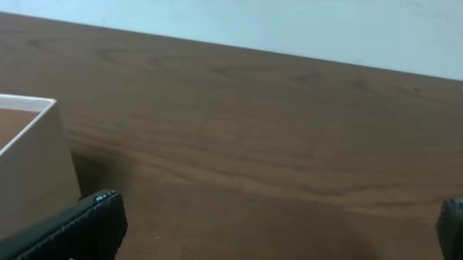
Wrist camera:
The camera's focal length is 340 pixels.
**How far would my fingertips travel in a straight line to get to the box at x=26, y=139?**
About 20.0 cm straight-line.

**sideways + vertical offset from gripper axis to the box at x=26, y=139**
Move 16.2 cm left and 4.1 cm down.

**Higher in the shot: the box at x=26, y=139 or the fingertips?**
The box at x=26, y=139 is higher in the shot.

